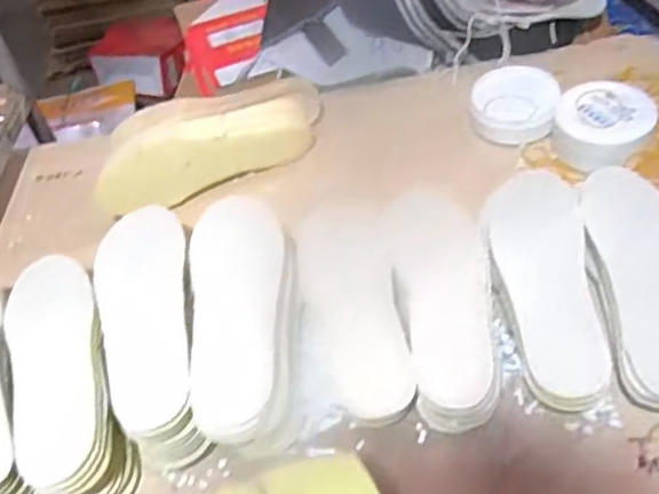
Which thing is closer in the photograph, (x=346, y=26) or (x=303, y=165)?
(x=303, y=165)

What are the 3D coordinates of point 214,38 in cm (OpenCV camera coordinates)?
(-19.9, -36.1, 119.0)

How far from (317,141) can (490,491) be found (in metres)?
0.472

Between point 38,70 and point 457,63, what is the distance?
202.6cm

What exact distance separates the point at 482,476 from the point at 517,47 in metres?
0.563

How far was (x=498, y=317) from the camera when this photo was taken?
631mm

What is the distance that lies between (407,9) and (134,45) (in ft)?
5.195

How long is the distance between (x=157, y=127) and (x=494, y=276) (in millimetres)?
403

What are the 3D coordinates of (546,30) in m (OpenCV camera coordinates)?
(0.281, -0.281, 0.890)

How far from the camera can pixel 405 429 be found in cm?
58.8

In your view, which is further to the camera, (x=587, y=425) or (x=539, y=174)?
(x=539, y=174)

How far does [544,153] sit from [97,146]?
0.569m

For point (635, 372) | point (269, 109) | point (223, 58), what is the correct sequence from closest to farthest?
point (635, 372) → point (269, 109) → point (223, 58)

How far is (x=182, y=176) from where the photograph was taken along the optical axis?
2.572ft

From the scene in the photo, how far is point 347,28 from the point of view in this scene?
3.037 feet

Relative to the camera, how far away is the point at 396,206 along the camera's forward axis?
68.8 cm

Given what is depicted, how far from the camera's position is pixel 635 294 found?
1.993 ft

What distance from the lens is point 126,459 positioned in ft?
1.935

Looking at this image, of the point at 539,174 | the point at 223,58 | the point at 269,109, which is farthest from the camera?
the point at 223,58

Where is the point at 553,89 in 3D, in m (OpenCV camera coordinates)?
(0.258, -0.182, 0.794)

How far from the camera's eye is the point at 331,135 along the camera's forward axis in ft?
2.828

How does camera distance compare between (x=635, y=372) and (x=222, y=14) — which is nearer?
(x=635, y=372)

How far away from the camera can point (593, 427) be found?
564 millimetres
